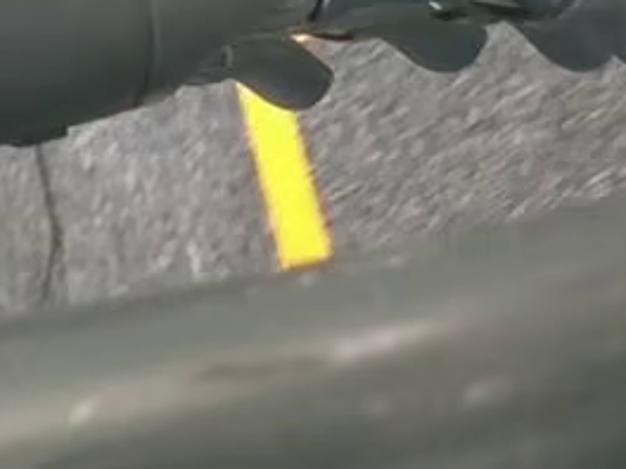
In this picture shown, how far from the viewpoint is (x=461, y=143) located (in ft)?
1.740

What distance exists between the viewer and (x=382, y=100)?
22.30 inches

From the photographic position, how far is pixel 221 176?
0.626m

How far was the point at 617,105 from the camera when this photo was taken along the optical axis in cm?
48.2

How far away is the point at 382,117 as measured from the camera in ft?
1.850

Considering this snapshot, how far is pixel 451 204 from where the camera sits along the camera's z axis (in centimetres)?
52.5

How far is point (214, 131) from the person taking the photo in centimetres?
63.8

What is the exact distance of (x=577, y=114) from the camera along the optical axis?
49.5 centimetres
